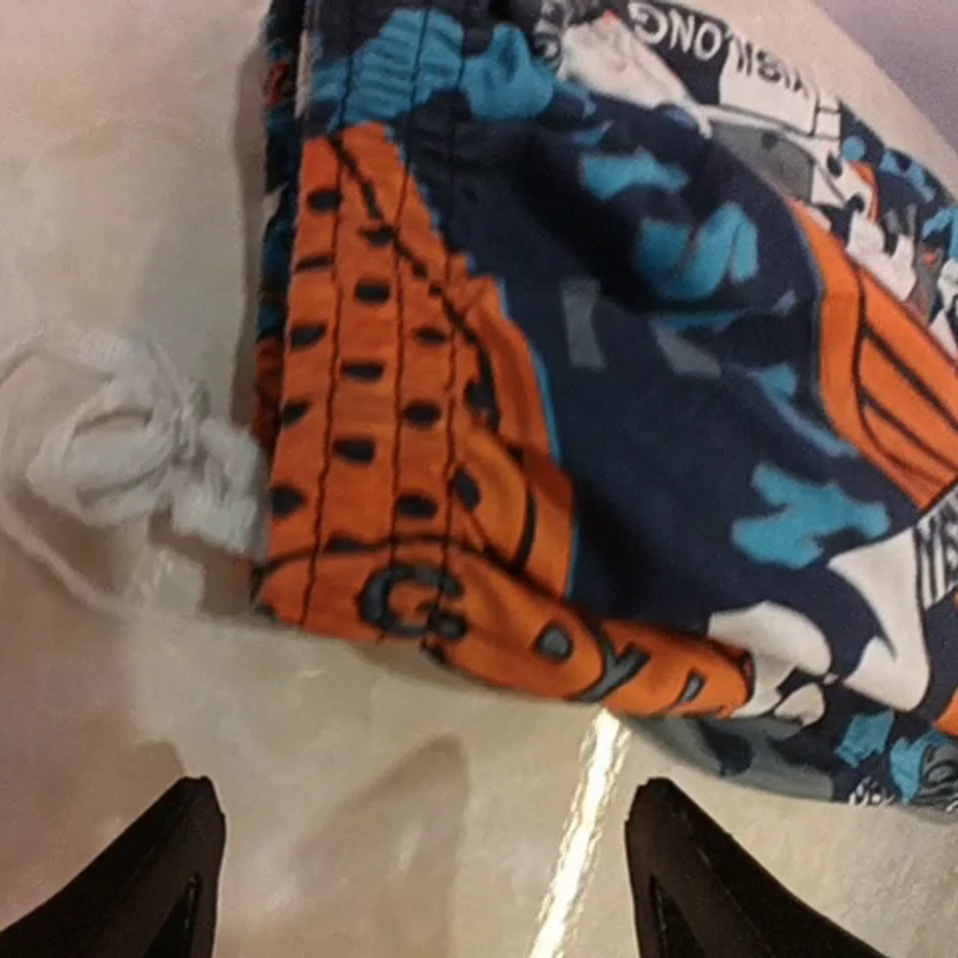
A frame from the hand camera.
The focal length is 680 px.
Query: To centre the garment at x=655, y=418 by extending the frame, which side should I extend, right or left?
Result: right
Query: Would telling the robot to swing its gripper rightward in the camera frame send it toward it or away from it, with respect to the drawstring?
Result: away from it
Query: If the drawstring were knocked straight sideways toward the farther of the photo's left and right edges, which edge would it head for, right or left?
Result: right
